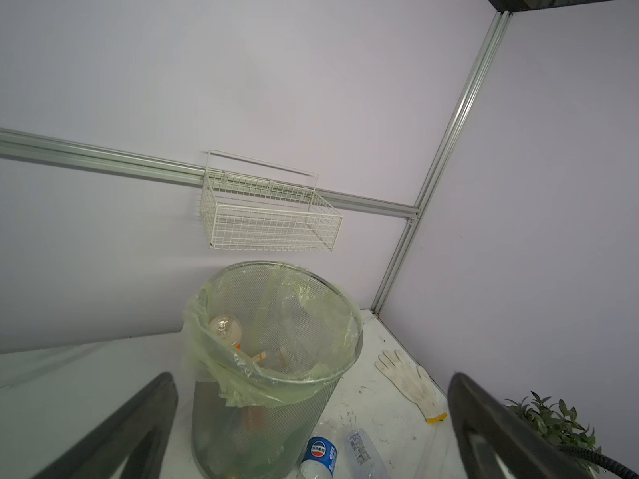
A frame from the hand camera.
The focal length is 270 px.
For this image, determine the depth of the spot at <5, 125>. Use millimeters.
Close to 395mm.
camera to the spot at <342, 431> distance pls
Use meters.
0.593m, roughly.
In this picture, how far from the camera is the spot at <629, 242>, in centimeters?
55.0cm.
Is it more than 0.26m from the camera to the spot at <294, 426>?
Yes
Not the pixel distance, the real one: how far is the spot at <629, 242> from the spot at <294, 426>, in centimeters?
I get 71.5cm.
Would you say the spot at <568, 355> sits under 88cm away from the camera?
Yes
